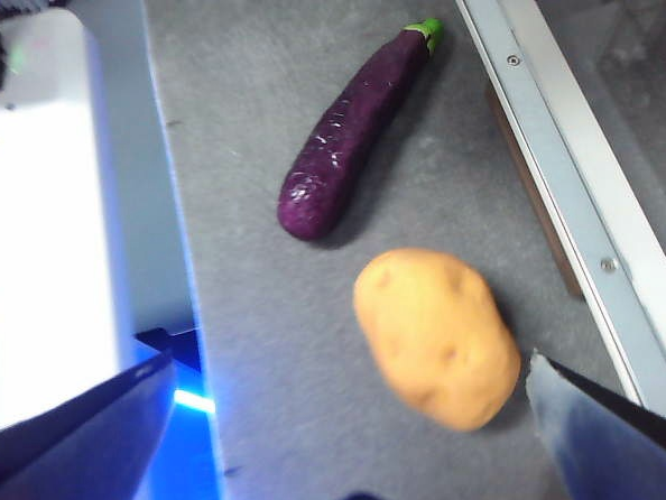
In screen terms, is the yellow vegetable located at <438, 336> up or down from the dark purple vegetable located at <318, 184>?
down

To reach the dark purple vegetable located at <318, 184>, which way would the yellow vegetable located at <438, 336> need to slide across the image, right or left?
left

